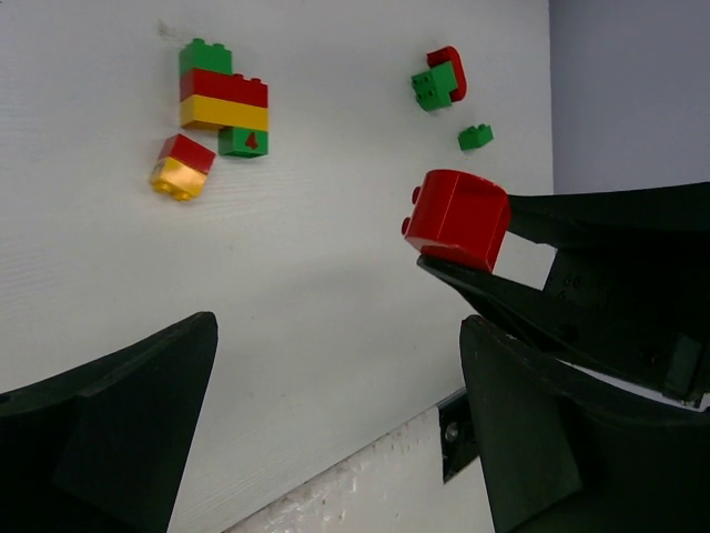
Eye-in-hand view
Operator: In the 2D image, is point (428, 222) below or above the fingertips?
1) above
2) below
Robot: 1) above
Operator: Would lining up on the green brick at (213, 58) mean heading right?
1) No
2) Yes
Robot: 1) No
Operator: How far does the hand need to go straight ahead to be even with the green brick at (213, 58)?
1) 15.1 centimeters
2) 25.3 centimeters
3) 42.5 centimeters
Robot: 2) 25.3 centimeters
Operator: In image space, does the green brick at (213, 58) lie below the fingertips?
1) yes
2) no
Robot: 2) no
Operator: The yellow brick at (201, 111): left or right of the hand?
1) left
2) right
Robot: 1) left
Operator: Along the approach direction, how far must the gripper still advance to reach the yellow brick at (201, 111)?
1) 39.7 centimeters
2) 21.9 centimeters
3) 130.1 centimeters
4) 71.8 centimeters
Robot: 2) 21.9 centimeters
